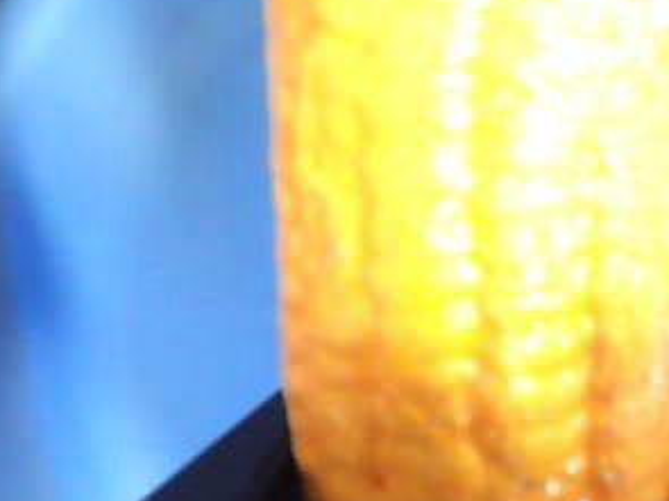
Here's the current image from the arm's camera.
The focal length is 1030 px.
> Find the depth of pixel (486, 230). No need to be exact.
4 inches
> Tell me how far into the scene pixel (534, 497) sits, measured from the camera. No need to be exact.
4 inches
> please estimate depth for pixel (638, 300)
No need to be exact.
4 inches
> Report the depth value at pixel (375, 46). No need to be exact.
4 inches
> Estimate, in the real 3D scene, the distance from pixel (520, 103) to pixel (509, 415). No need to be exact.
1 inch
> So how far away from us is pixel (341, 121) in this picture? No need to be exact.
4 inches
